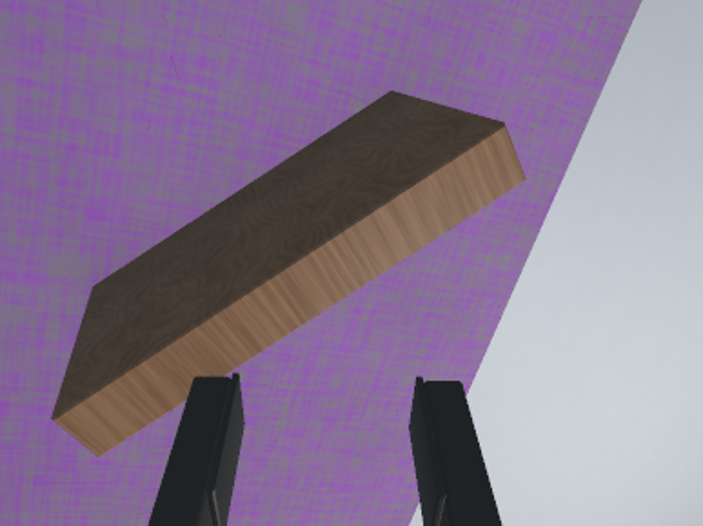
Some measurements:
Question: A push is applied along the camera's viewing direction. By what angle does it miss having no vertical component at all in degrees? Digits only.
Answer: 60

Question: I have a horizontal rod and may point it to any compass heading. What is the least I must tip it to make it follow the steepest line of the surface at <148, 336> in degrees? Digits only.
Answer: 90

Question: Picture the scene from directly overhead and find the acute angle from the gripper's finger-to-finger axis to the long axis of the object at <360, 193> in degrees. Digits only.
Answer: 31

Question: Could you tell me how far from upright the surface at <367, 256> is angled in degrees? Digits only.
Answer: 90

